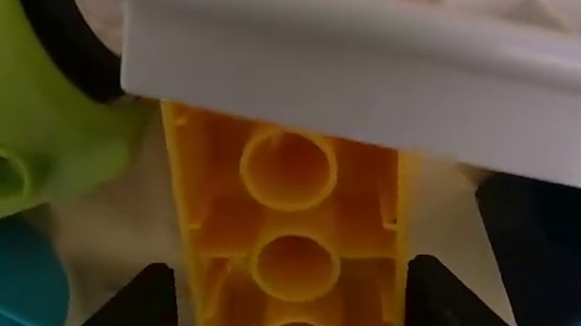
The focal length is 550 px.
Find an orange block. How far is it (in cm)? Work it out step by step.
Pixel: (294, 267)
Opposite edges: (188, 263), (405, 263)
Size in the image = 405 - 188 = 217 px
Actual size ~ 3.2 cm
Distance from the camera = focal length * actual size / size in the image = 550 * 3.2 / 217 = 8.1 cm
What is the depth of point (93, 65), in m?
0.069
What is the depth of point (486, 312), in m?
0.070
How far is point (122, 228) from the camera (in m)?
0.109
